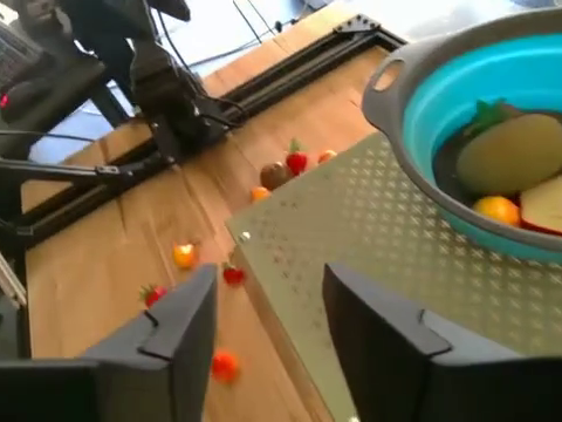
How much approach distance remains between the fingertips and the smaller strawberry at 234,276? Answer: ~33.5 cm.
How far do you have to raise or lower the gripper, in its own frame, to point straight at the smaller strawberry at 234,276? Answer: 19.7 cm down.
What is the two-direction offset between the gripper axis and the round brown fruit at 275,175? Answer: 3.9 cm right / 8.9 cm down.
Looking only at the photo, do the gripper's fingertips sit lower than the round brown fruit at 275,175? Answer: Yes.
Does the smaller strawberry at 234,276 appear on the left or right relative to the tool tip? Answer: Left.
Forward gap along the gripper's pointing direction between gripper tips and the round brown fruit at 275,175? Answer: ~43.2 cm.
